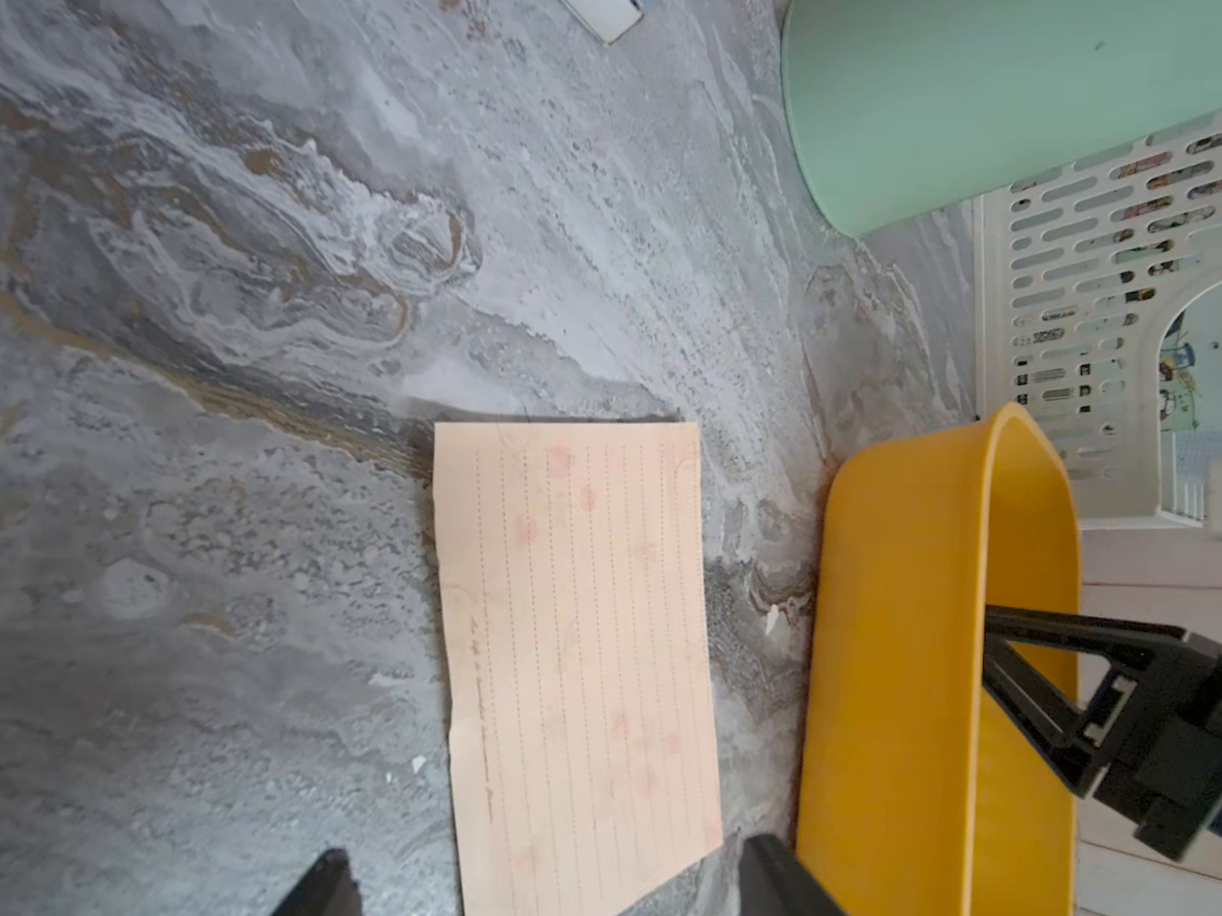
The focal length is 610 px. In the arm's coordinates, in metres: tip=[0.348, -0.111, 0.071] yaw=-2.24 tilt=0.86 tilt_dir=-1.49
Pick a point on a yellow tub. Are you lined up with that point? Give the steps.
Yellow tub: pixel (938, 814)
Going straight down, the gripper lands at: (395, 775)
Offset right in the picture ~ 0.172 m
Offset up in the picture ~ -0.034 m
Picture right, in the arm's axes = (cos(yaw), sin(yaw)) = (cos(-2.24), sin(-2.24)) = (-0.620, -0.784)
Picture up, in the arm's axes = (-sin(yaw), cos(yaw)) = (0.784, -0.620)
Move = offset right * picture right + offset up * picture up = 0.172 * (-0.620, -0.784) + (-0.034) * (0.784, -0.620) = (-0.133, -0.114) m
Goal = tip + move = (0.348, -0.111) + (-0.133, -0.114) = (0.215, -0.225) m
Distance to move = sqrt((-0.133)**2 + (-0.114)**2) = 0.175 m
Lined up (within 0.02 m)? 0.175 >= 0.02, so no
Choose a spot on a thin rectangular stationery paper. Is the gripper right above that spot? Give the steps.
Thin rectangular stationery paper: pixel (587, 814)
Going straight down, the gripper lands at: (395, 775)
Offset right in the picture ~ 0.058 m
Offset up in the picture ~ -0.022 m
Picture right, in the arm's axes = (cos(yaw), sin(yaw)) = (cos(-2.24), sin(-2.24)) = (-0.620, -0.784)
Picture up, in the arm's axes = (-sin(yaw), cos(yaw)) = (0.784, -0.620)
Move = offset right * picture right + offset up * picture up = 0.058 * (-0.620, -0.784) + (-0.022) * (0.784, -0.620) = (-0.053, -0.032) m
Goal = tip + move = (0.348, -0.111) + (-0.053, -0.032) = (0.295, -0.143) m
Distance to move = sqrt((-0.053)**2 + (-0.032)**2) = 0.062 m
Lined up (within 0.02 m)? 0.062 >= 0.02, so no
